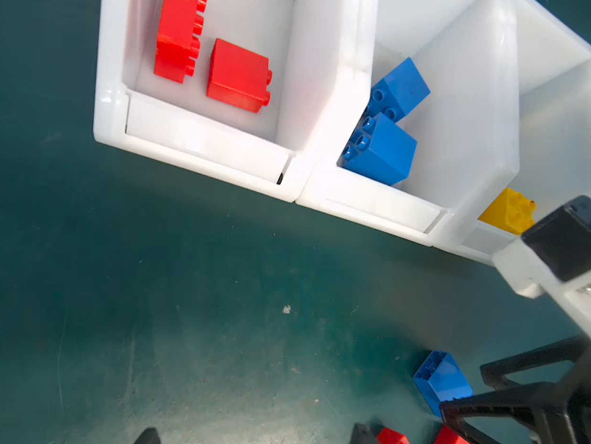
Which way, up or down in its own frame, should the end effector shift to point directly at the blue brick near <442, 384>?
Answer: Down.
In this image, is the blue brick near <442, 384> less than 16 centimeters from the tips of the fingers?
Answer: No.
